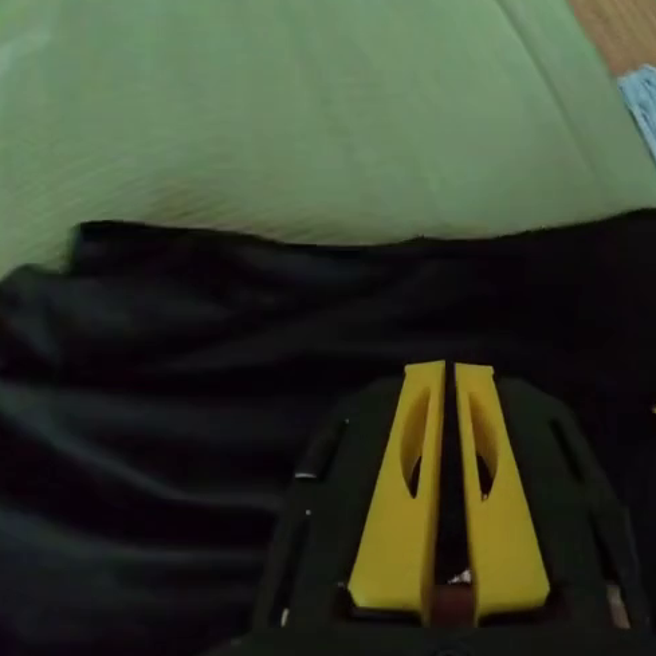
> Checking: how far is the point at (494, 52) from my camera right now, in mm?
Approximately 346 mm
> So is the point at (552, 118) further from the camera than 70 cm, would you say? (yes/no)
No
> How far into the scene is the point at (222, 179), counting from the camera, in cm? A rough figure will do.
Approximately 28 cm
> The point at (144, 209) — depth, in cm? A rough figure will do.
Approximately 27 cm
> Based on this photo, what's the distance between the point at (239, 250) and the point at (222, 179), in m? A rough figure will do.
Approximately 0.06 m
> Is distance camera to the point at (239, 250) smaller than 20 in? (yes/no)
Yes
